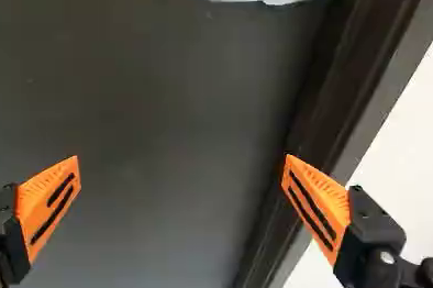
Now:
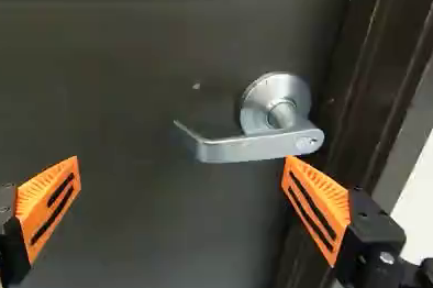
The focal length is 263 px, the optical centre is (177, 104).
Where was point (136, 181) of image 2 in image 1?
[138, 52]
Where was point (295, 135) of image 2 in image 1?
out of view
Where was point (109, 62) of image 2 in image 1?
out of view
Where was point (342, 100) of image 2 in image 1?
out of view
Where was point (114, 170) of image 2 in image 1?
[114, 36]
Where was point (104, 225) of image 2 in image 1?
[106, 103]
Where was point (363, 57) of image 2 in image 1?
out of view
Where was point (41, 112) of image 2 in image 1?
out of view
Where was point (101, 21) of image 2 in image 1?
out of view
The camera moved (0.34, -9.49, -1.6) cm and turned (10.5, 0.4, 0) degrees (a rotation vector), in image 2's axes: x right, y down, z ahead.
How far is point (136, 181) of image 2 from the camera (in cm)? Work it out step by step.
Same point in image 1: (138, 52)
Lens distortion: small
Without the rotation = (138, 52) rotated by (-10.5, -0.4, 0) degrees = (137, 101)
Disparity in y = 101 - 181 = -80 px
Pixels from centre = 101 - 104 = -3 px
Depth = (focal length × move down - pixels from centre × move ahead) / disparity = (263 × (-9.49) - (-3) × (-1.6)) / (-80) = (-2495.87 - 4.8) / (-80) = -2500.67 / (-80) = 31.3 cm
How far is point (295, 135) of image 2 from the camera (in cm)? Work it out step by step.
Same point in image 1: out of view, so can't triangulate
Depth by eye ≈ 23.5 cm
